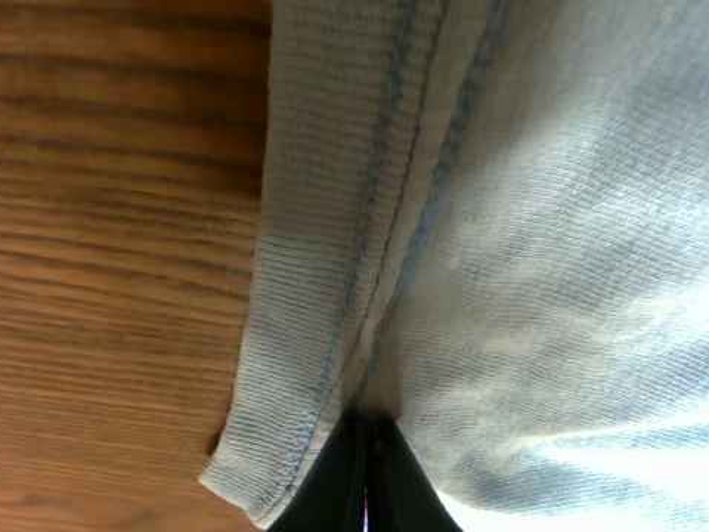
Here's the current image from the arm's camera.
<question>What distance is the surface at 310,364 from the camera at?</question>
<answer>Maybe 9.1 cm.</answer>
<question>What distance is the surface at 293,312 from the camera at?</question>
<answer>Maybe 8.3 cm.</answer>
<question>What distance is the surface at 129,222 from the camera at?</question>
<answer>Maybe 7.3 cm.</answer>
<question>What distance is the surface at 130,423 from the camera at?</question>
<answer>Maybe 11.5 cm.</answer>
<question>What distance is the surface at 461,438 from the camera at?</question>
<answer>Maybe 10.0 cm.</answer>
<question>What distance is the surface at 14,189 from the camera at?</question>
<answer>Maybe 7.1 cm.</answer>
